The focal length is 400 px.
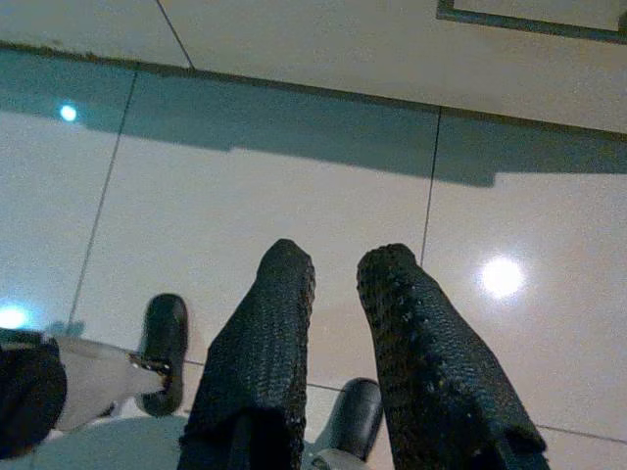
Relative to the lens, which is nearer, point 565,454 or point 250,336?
point 250,336

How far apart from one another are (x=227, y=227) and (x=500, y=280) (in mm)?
460

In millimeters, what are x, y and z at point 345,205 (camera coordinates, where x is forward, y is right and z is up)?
(675, 58, 41)

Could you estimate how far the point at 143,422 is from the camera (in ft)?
2.062

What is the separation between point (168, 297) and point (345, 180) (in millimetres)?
346

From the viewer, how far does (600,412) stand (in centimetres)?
59.5

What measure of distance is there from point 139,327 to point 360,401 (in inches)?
14.76

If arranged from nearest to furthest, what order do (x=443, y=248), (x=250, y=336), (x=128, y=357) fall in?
(x=250, y=336), (x=128, y=357), (x=443, y=248)

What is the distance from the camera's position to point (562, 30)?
414 mm

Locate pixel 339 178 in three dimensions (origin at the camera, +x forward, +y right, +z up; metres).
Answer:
(0.682, 0.048, 0.087)

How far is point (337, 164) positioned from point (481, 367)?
63.8 cm

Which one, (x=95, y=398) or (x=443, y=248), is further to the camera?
(x=443, y=248)

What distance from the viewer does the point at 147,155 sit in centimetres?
70.4

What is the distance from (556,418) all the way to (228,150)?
68.3cm

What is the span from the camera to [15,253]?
69.1 centimetres

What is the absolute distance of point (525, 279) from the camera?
0.638m

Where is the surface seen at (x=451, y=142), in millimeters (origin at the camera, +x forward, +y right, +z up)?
(684, 243, 150)

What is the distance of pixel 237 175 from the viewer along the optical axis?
0.690 m

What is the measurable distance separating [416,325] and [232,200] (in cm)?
64.1

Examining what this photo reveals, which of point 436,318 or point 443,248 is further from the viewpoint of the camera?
point 443,248

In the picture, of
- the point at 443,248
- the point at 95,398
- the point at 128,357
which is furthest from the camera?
the point at 443,248

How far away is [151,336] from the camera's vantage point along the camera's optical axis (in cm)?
58.5

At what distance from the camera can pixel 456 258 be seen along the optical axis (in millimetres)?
651
